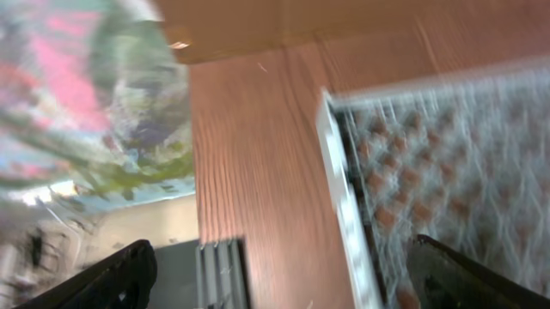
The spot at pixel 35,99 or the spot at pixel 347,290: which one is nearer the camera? Going with the spot at pixel 347,290.
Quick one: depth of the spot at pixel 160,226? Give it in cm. Its depth is about 129.5 cm.
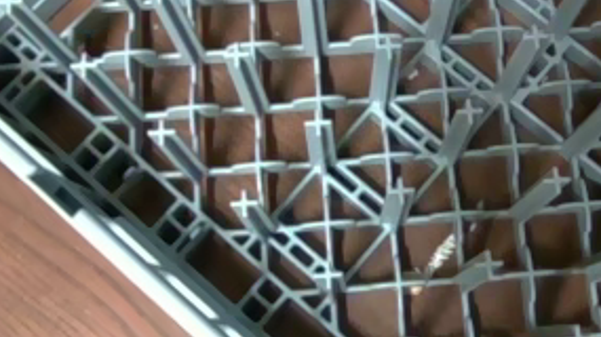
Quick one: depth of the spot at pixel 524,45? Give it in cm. Its depth is about 39.9 cm.
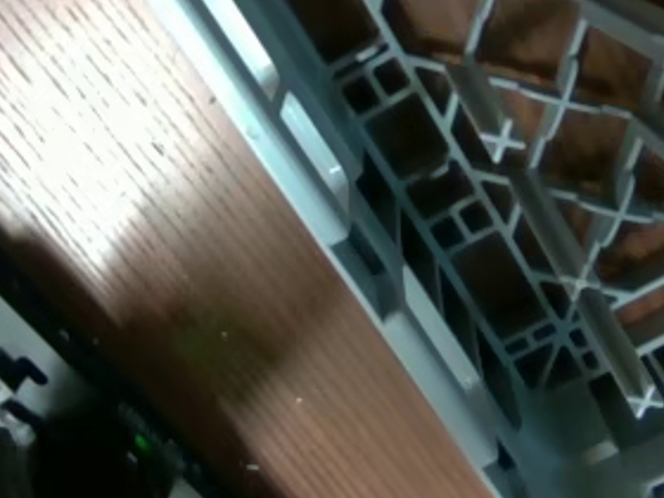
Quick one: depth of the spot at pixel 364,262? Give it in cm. Its depth is about 23.4 cm.
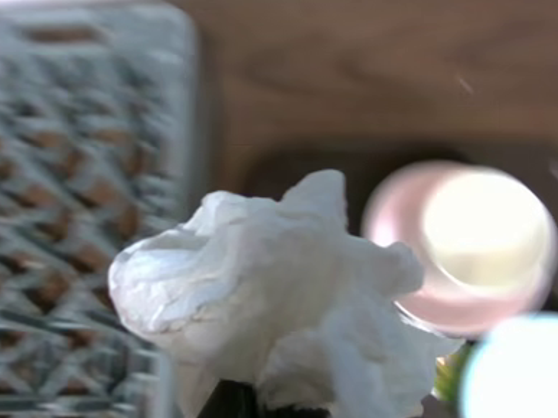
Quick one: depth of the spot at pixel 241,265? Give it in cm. Its depth is about 9.2 cm.
